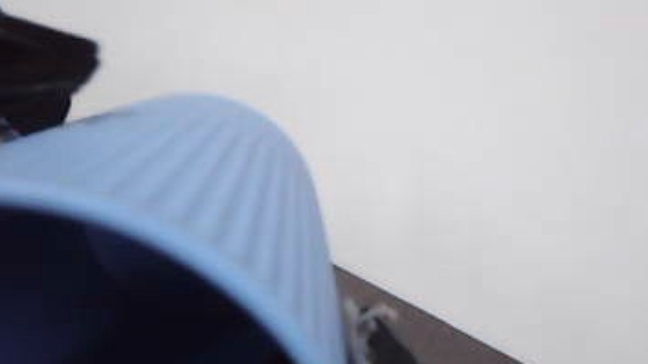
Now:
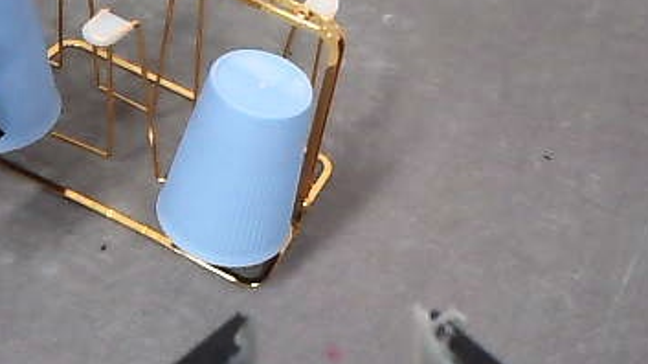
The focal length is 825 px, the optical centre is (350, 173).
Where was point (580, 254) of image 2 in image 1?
out of view
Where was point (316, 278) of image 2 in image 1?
out of view
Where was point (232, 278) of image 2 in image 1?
out of view
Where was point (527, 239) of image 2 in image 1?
out of view
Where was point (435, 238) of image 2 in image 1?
out of view
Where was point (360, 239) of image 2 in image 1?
out of view
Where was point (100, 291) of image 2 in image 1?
out of view
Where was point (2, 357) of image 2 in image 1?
out of view
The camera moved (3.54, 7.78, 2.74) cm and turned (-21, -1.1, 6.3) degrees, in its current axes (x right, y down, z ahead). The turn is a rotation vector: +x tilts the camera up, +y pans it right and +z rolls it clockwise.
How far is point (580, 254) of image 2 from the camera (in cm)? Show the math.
In image 1: out of view, so can't triangulate
Depth ~ 59.5 cm
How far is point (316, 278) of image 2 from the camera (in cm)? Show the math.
In image 1: out of view, so can't triangulate
Depth ~ 53.5 cm
